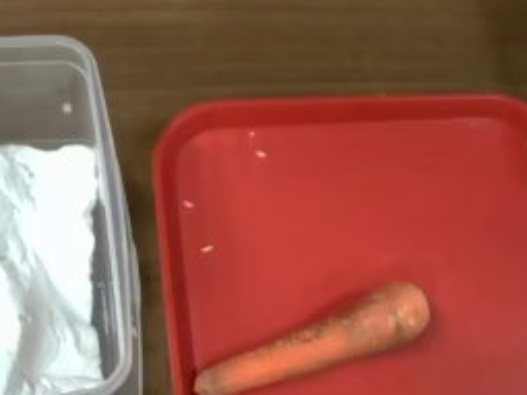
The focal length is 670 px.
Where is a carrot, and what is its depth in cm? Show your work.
Location: (387, 319)
Edge pixels: (194, 382), (428, 304)
Apparent span = √((428 − 194)² + (382 − 304)²) = 247 px
Physical span ≈ 14.4 cm
Depth = focal length × physical span ÷ apparent span = 670 × 14.4 ÷ 247 = 39.1 cm
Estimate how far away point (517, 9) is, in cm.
56.6
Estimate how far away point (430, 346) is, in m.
0.436
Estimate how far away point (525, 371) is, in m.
0.445
